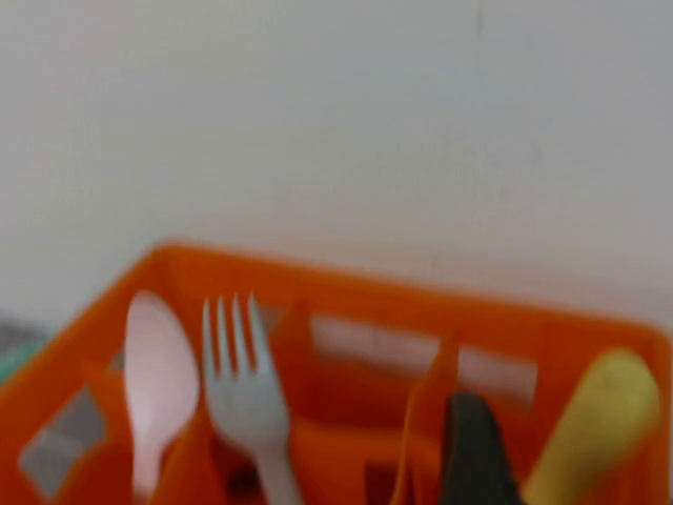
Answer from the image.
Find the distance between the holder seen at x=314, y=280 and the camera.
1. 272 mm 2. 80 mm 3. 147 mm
1
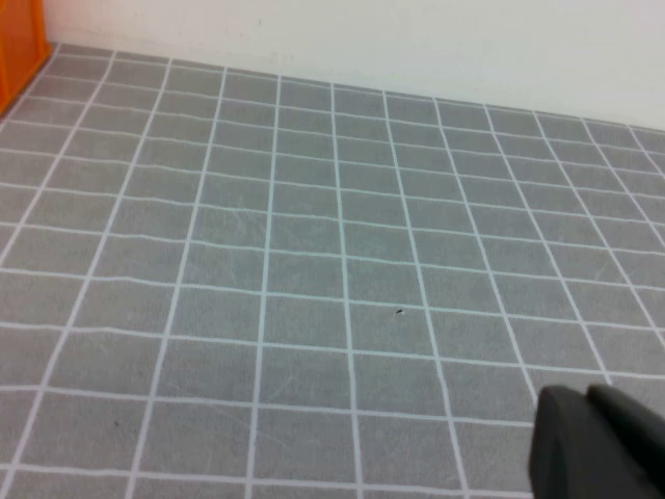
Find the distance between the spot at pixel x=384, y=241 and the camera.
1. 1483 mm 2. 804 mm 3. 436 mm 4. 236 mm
3
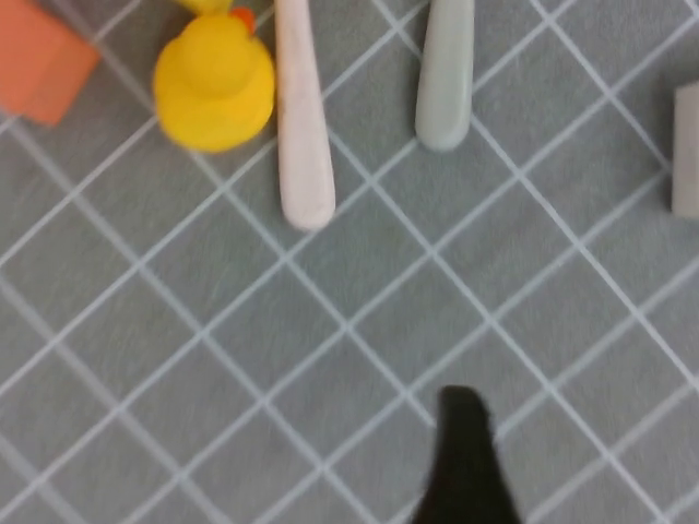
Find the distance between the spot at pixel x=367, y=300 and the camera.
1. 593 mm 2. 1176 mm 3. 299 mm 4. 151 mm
3
